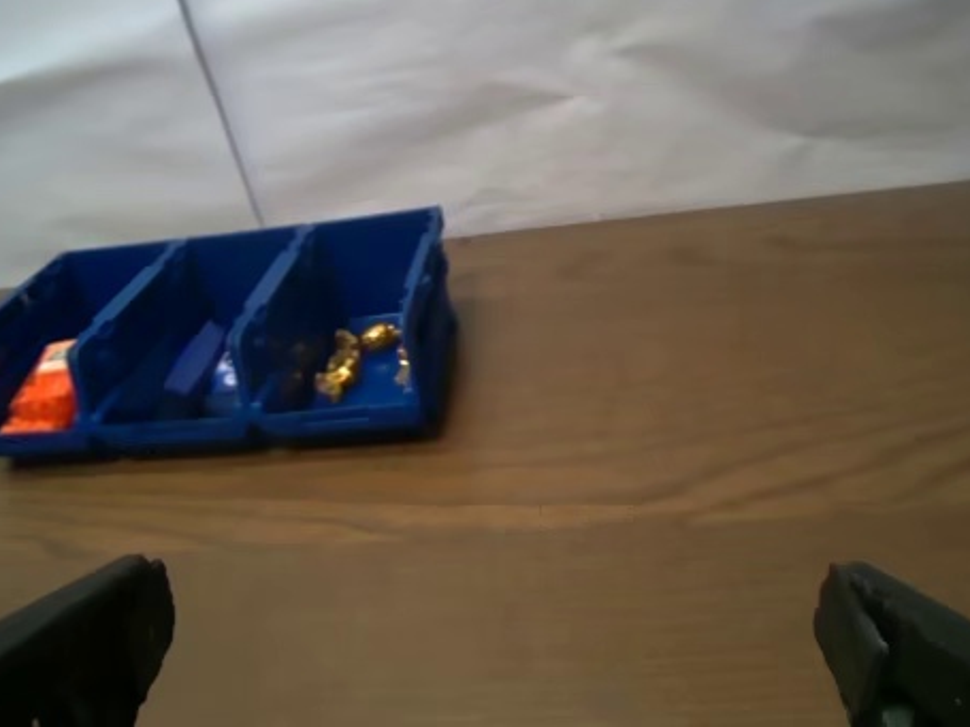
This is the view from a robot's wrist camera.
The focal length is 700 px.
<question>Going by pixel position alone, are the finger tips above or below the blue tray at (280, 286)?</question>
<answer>below</answer>
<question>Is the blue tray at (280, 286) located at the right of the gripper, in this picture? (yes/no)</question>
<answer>no</answer>
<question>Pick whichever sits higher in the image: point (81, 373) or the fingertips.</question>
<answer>point (81, 373)</answer>
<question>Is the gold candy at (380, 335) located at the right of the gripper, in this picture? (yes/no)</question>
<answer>no</answer>
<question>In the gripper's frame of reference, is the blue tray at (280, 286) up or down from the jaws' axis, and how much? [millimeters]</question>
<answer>down 95</answer>
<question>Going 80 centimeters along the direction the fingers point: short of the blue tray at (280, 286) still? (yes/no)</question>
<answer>no</answer>
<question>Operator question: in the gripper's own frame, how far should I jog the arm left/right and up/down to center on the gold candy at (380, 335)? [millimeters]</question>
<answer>left 91, down 149</answer>
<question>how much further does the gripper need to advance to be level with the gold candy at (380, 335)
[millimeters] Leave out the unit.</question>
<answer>359</answer>
